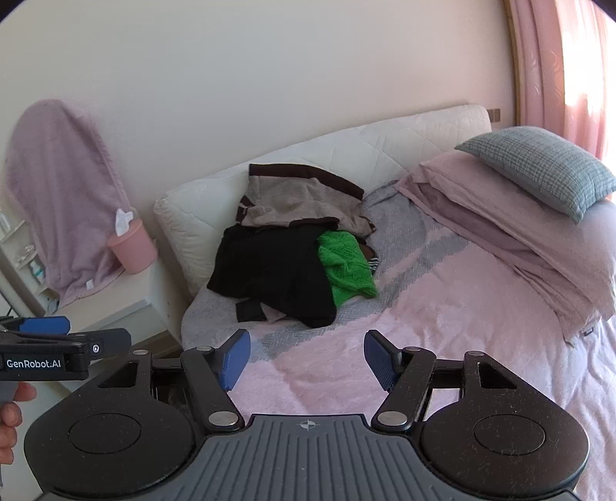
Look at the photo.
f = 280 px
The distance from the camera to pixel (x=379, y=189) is 96.0 cm.
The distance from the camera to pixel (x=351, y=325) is 60.0 cm.
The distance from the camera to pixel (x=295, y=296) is 61.7 cm.
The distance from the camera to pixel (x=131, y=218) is 81.6 cm.
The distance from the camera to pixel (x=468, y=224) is 71.8 cm.
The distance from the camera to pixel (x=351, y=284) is 65.8 cm.
